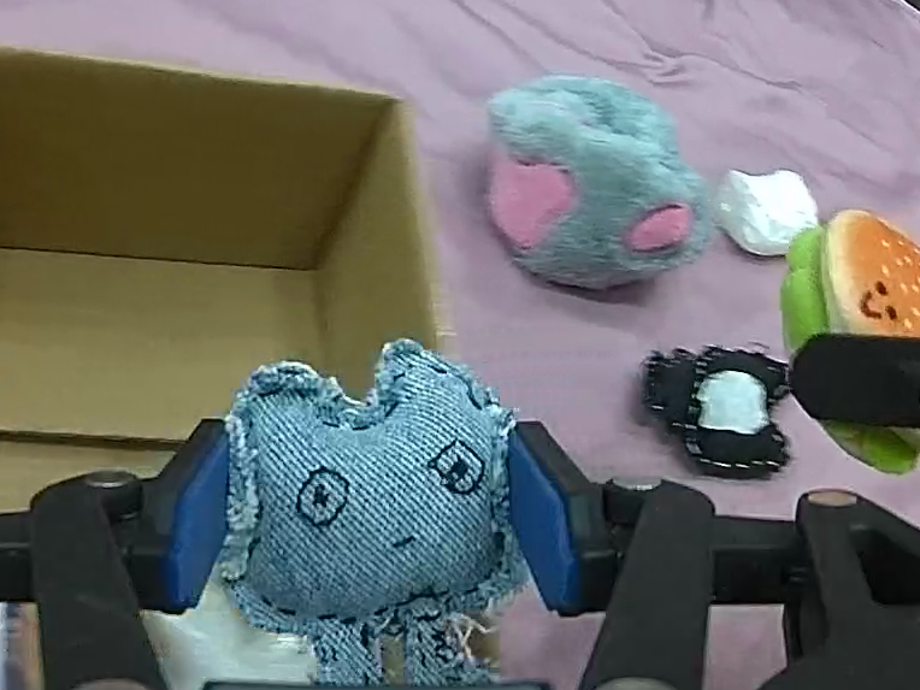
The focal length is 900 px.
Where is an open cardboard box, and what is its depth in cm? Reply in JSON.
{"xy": [121, 196], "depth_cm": 28.2}
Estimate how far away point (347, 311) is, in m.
0.285
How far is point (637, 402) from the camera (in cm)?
33.3
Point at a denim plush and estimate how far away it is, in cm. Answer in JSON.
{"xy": [367, 491], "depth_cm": 13.6}
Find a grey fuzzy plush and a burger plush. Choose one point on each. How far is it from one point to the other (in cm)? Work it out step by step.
Grey fuzzy plush: pixel (596, 184), depth ≈ 32.8 cm
Burger plush: pixel (873, 317), depth ≈ 16.7 cm
Gap across the image ≈ 4.1 cm
Depth gap = 32.8 - 16.7 = 16.1 cm
Straight-line distance = √(gap across the image² + depth gap²) = √(4.1² + 16.1²) = 16.6 cm
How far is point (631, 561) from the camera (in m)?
0.082
